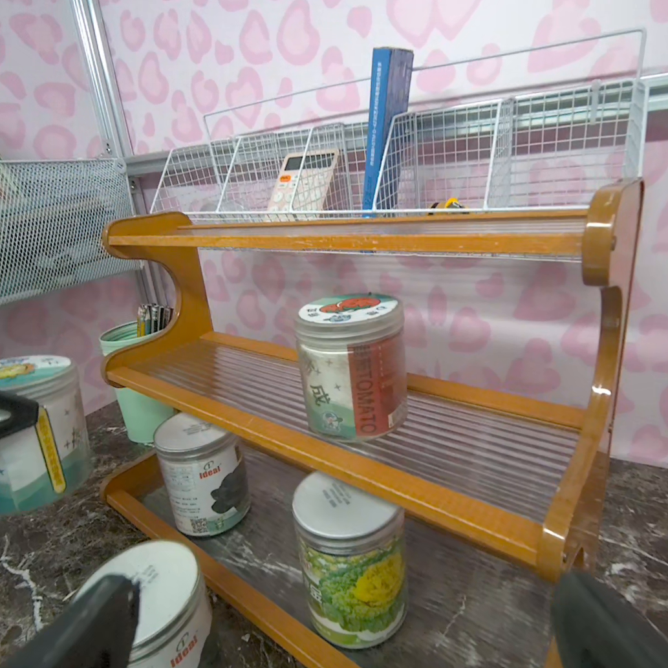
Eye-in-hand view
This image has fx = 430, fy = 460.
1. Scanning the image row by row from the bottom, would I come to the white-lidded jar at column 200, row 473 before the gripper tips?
no
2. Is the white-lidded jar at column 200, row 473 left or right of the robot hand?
left
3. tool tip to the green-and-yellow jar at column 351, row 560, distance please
224 millimetres
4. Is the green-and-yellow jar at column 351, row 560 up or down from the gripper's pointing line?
down
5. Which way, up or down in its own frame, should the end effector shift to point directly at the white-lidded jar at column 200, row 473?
down
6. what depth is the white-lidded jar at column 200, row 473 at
430 millimetres
